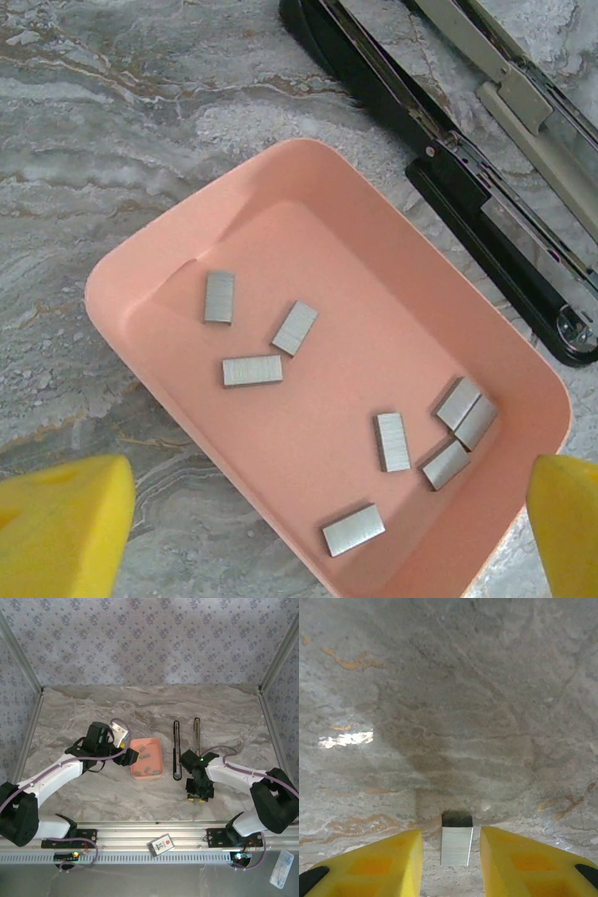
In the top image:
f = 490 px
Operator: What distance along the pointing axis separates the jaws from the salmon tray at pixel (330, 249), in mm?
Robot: 174 mm.
